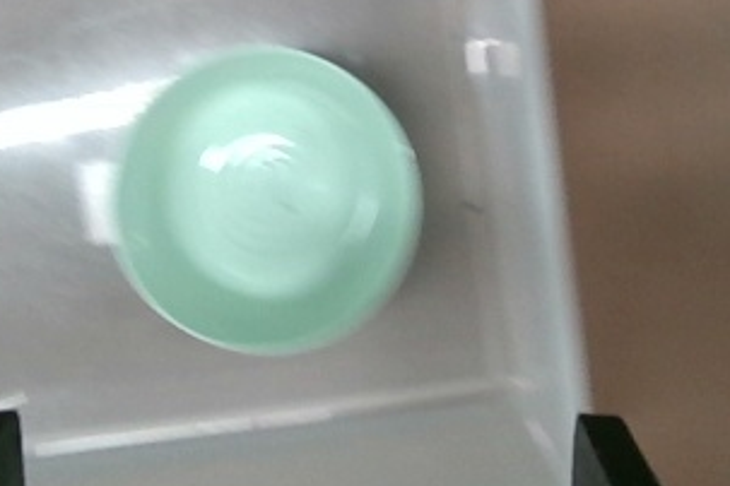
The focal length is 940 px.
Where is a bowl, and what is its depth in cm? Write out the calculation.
Position in the image: (266, 198)
Opposite edges: (114, 200), (422, 200)
Size in the image = 422 - 114 = 308 px
Physical size: about 12.7 cm
Distance from the camera = focal length * physical size / size in the image = 940 * 12.7 / 308 = 38.8 cm
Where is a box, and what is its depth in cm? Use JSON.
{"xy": [297, 458], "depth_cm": 38.4}
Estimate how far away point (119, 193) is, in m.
0.386
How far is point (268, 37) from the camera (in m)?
0.405
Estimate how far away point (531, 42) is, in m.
0.305
